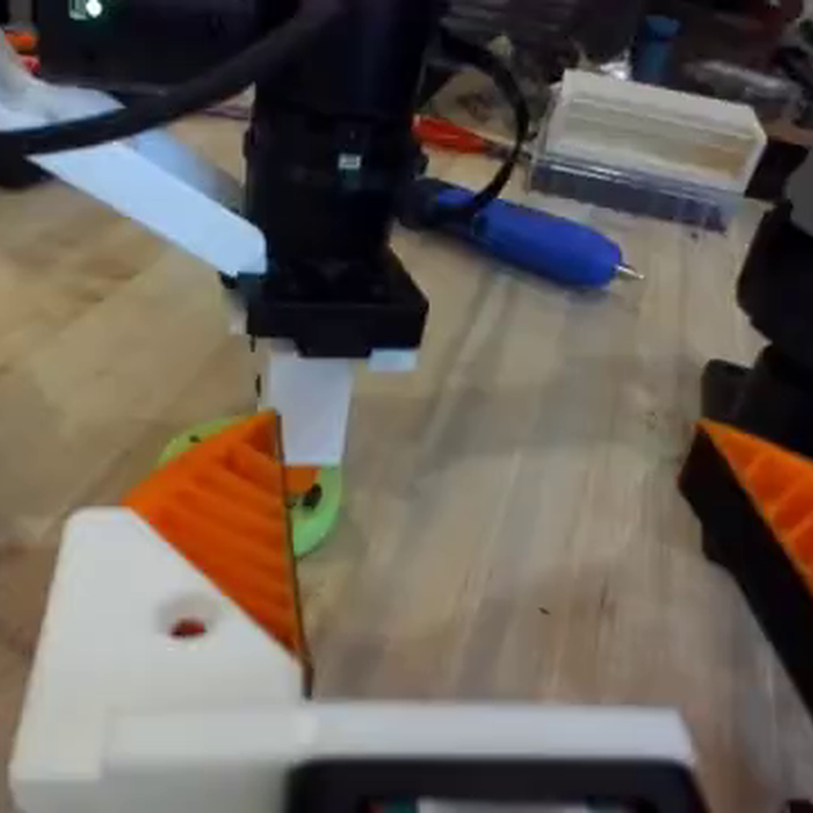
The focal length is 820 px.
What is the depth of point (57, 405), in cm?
44.3
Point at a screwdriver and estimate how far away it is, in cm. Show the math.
Pixel: (545, 245)
Edges: (515, 264), (533, 209)
Span in the image = √((533 - 515)² + (264 - 209)²) = 58 px
Physical span ≈ 4.4 cm
Depth = focal length · physical span / span in the image = 820 · 4.4 / 58 = 62.2 cm
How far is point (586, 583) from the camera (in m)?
0.389
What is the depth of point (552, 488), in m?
0.439
